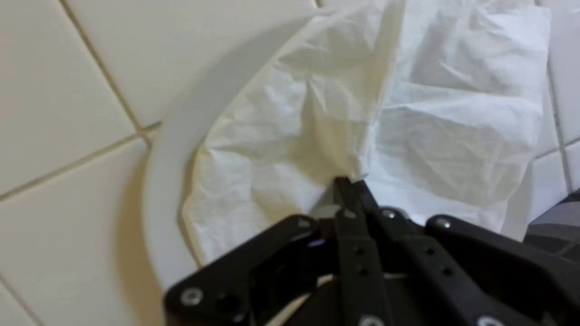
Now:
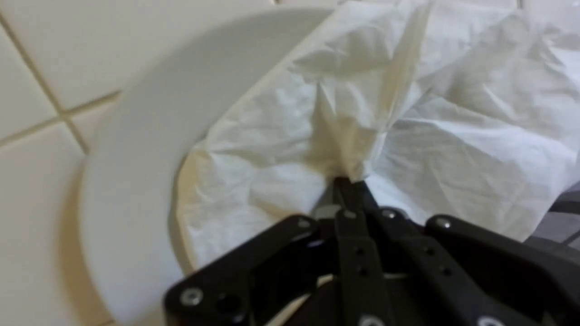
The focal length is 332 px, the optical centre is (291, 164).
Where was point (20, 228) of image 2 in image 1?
[99, 236]
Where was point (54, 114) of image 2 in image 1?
[133, 131]
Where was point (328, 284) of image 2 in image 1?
on the gripper
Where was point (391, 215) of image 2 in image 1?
on the gripper
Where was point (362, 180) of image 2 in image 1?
moved
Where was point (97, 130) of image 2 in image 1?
[170, 143]
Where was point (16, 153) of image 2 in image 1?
[99, 167]
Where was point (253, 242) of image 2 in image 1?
on the gripper
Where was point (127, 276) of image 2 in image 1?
hidden
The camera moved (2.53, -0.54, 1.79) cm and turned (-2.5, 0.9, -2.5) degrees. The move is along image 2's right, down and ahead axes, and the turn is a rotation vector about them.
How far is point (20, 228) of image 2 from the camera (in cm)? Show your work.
Match in image 1: (99, 236)
Lens distortion: small
Corrected for the turn = (99, 236) rotated by (2.5, -0.9, 2.5) degrees = (91, 213)
Shift in x = 91 - 20 = 71 px
Pixels from centre = 91 - 291 = -200 px
Depth = (focal length * move right - pixels from centre * move ahead) / shift = (332 * 2.53 - (-200) * 1.79) / 71 = (839.96 - (-358)) / 71 = 1197.96 / 71 = 16.9 cm
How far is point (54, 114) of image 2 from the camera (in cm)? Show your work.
Match in image 1: (133, 131)
Lens distortion: small
Corrected for the turn = (133, 131) rotated by (2.5, -0.9, 2.5) degrees = (128, 109)
Shift in x = 128 - 54 = 74 px
Pixels from centre = 128 - 291 = -163 px
Depth = (focal length * move right - pixels from centre * move ahead) / shift = (332 * 2.53 - (-163) * 1.79) / 74 = (839.96 - (-291.77)) / 74 = 1131.73 / 74 = 15.3 cm
